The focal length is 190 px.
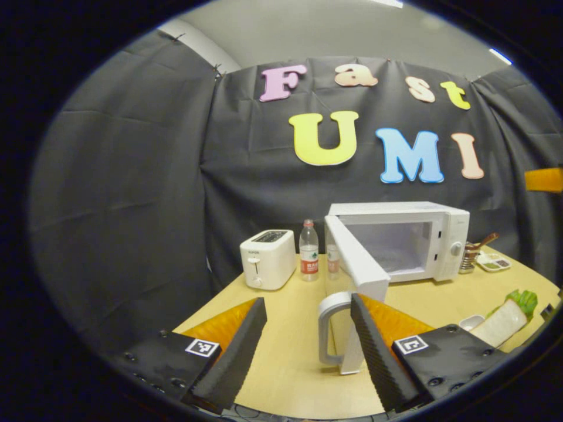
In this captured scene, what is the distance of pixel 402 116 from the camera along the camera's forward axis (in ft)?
2.35

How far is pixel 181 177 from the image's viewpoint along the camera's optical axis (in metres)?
0.81

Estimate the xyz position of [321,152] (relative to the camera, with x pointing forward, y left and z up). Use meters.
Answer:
(0.827, -0.179, 0.313)

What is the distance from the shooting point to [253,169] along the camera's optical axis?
0.89m

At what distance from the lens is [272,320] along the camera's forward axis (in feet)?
1.34

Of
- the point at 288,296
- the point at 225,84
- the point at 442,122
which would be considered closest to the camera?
the point at 288,296

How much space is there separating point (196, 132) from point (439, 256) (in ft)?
4.05

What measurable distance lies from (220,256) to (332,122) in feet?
3.32

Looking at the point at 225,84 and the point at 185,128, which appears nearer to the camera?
the point at 185,128

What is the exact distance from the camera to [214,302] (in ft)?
1.62

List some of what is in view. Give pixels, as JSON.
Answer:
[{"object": "microwave", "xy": [400, 240]}, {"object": "handle", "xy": [327, 328]}]

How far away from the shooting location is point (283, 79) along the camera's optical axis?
0.88 m

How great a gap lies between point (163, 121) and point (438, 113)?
1456 millimetres

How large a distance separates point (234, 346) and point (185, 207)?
0.88 meters

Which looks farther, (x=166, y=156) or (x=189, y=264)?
(x=189, y=264)

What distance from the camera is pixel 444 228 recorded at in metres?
0.39

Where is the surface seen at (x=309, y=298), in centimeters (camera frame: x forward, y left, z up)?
(50.5, -7.9, -29.9)

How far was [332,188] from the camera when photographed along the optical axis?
0.83 metres
